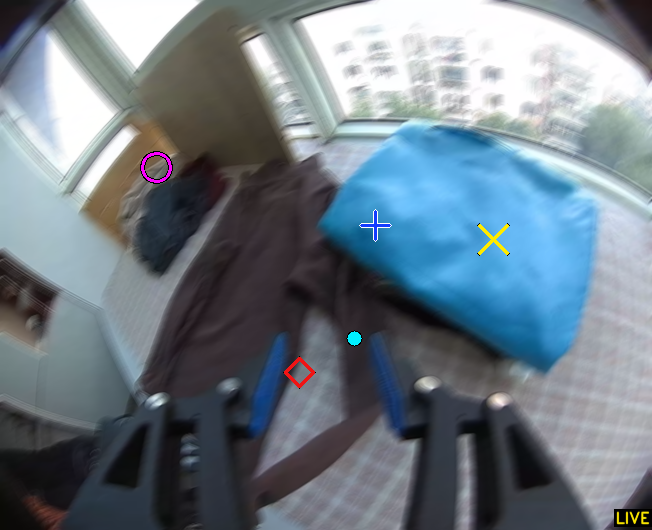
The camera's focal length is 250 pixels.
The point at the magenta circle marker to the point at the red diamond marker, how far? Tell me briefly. Close to 32.2 inches.
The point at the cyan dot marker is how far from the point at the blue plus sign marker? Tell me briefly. Roughly 5.0 inches in a straight line.
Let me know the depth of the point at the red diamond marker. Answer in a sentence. I'd say 11.9 inches.
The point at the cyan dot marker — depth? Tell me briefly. Estimated at 10.8 inches.
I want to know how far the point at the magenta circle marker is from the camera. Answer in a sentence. It's roughly 25.8 inches from the lens.
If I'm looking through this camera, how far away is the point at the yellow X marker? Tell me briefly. Depth: 7.8 inches.
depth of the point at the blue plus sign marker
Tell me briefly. About 9.6 inches.
